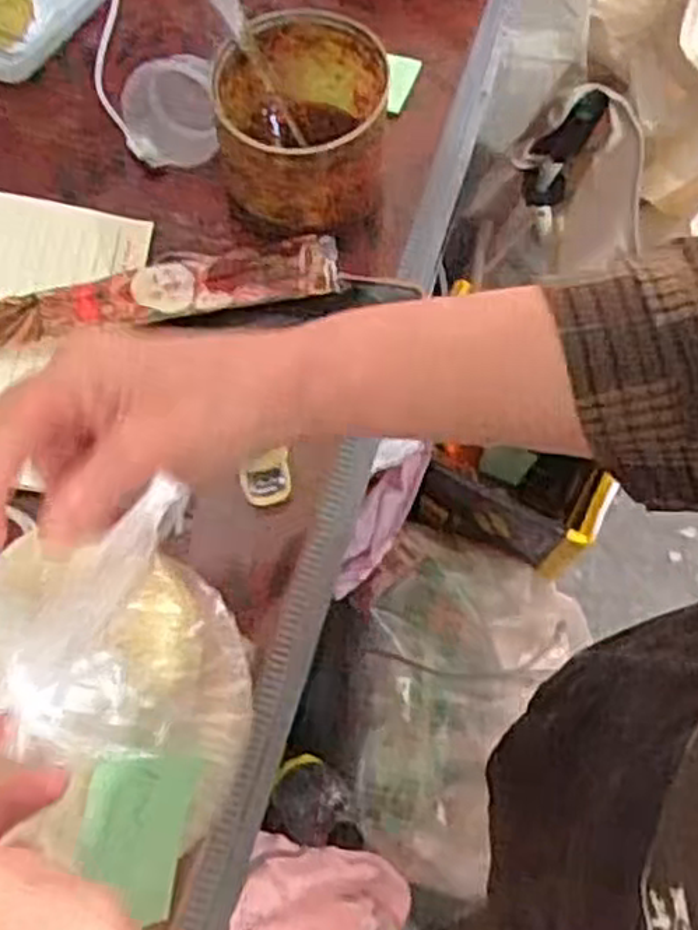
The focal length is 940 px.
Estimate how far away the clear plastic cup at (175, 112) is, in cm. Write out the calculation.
Opposite edges: (175, 55), (174, 169)
True size ≈ 7.2 cm
Apparent size = √((175 − 174)² + (169 − 55)²) = 114 px
Depth = focal length × true size ÷ apparent size = 940 × 7.2 ÷ 114 = 59.4 cm
